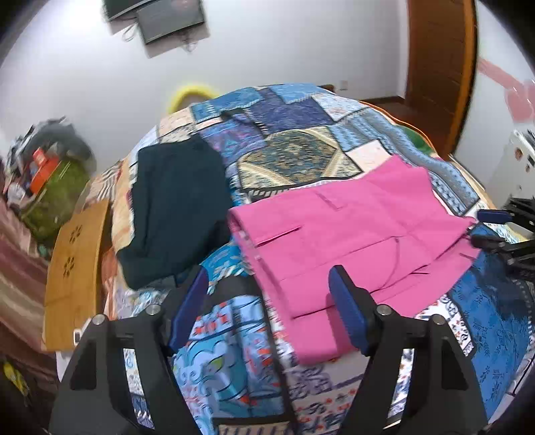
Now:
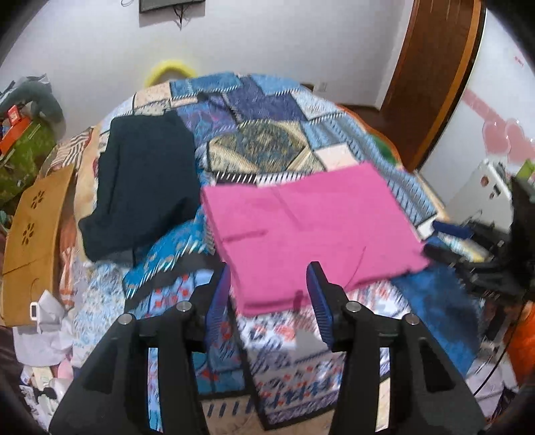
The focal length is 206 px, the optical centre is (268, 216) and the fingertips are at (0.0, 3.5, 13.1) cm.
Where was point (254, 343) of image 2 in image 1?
[294, 368]
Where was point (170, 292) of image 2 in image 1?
[209, 319]
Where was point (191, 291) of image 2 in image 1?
[229, 317]
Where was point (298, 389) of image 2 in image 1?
[339, 413]
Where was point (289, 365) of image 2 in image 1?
[330, 389]
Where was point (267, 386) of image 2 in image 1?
[307, 411]
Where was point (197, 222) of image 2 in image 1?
[233, 245]
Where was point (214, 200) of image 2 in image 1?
[246, 217]
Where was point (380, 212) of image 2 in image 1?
[421, 207]
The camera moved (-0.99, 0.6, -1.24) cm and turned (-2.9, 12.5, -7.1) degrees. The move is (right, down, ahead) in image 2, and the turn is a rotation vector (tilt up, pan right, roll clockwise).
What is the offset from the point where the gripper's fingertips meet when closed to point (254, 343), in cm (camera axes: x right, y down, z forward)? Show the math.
In image 1: (294, 368)
Lens distortion: too large to triangulate
Depth ≈ 13.6 cm
Right of the camera ≈ -1.1 cm
Down from the camera ≈ 9.8 cm
Offset = (right, down, depth) − fingertips = (-1.1, 9.8, 13.6) − (0.0, 3.5, 13.1) = (-1.1, 6.3, 0.5) cm
If I closed now, would that point be between the fingertips? no
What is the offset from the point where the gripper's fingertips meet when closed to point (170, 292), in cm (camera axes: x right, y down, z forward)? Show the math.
In image 1: (209, 319)
Lens distortion: too large to triangulate
Depth ≈ 18.2 cm
Right of the camera ≈ -9.9 cm
Down from the camera ≈ 7.8 cm
Offset = (right, down, depth) − fingertips = (-9.9, 7.8, 18.2) − (0.0, 3.5, 13.1) = (-9.9, 4.3, 5.1) cm
If I closed now, would that point be between the fingertips? no
